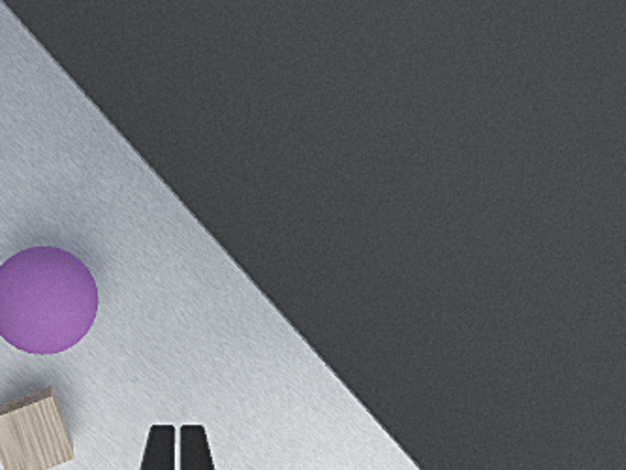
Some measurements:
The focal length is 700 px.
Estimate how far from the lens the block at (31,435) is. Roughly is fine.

0.4 m

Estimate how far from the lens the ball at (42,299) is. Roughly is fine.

0.4 m

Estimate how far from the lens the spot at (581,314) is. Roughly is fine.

1.7 m

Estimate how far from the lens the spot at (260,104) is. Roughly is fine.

1.4 m

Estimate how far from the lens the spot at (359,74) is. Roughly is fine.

1.5 m

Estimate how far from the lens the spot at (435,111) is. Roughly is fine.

1.6 m

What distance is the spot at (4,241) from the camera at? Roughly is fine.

0.4 m

